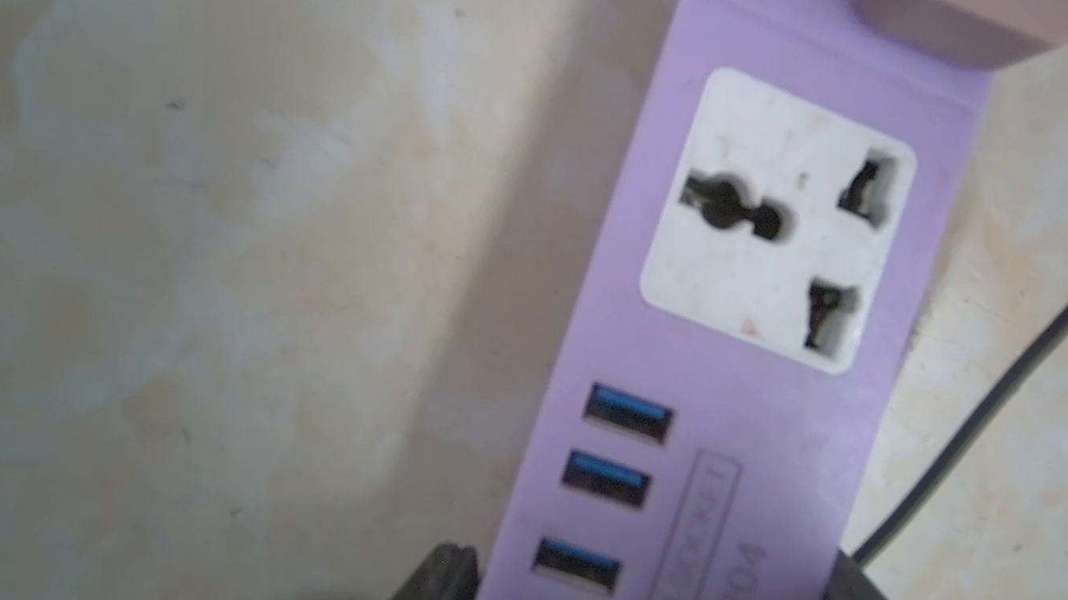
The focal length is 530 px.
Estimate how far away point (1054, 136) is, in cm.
10.6
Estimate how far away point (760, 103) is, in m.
0.073
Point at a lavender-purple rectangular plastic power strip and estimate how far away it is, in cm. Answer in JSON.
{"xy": [771, 438], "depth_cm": 7.4}
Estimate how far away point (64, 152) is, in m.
0.089
